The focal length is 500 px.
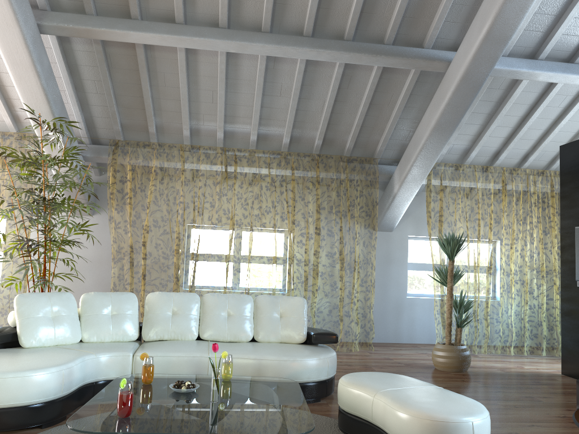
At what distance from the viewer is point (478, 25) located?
4626mm

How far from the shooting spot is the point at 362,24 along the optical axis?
16.7ft

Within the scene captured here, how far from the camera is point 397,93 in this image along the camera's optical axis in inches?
233

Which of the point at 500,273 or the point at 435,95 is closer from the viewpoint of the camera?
the point at 435,95

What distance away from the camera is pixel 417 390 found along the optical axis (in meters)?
3.05

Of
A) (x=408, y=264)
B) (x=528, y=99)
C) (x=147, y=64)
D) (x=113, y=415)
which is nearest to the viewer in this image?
(x=113, y=415)

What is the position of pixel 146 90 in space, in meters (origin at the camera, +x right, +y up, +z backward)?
(-1.63, 1.45, -5.72)

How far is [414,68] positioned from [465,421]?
12.3 feet

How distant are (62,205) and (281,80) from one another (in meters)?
2.73

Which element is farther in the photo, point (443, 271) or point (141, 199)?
point (141, 199)

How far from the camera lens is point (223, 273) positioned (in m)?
12.1

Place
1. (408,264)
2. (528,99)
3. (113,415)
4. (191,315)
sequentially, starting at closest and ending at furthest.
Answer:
(113,415), (191,315), (528,99), (408,264)

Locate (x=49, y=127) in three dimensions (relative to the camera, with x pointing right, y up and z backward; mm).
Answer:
(-2400, 890, -5013)

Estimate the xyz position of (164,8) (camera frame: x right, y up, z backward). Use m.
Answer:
(-1.22, 2.03, -4.90)

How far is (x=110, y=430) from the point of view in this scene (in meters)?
2.28

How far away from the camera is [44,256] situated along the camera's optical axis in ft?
16.6

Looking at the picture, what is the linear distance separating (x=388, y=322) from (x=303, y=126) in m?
3.19

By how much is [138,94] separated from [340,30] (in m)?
2.43

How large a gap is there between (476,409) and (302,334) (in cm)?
192

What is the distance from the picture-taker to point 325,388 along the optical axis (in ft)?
13.4

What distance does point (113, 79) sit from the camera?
566 centimetres

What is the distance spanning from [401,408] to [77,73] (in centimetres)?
488

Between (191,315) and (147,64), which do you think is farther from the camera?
(147,64)
